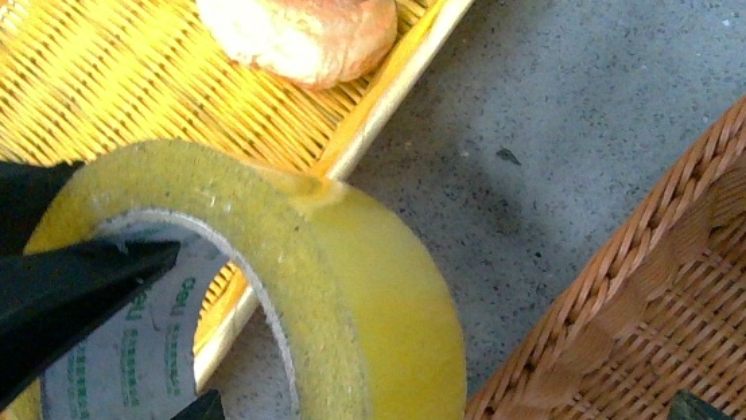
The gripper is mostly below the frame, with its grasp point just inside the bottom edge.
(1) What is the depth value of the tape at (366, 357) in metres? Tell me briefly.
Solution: I'd say 0.095 m.
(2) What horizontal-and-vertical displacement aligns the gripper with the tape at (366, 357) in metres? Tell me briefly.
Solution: Roughly 0.012 m to the left and 0.011 m up.
